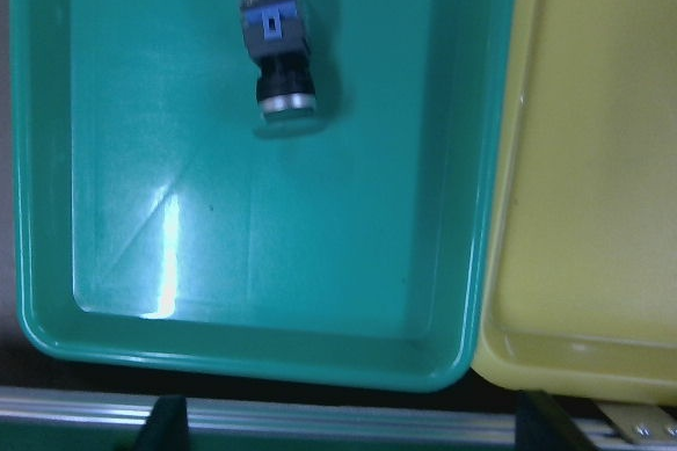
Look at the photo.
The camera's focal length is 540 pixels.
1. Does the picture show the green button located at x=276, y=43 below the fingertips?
No
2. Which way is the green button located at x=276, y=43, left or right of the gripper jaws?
Left
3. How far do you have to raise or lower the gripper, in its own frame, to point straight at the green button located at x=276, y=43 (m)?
Up: 0.124 m
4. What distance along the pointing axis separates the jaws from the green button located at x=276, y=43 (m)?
0.102 m
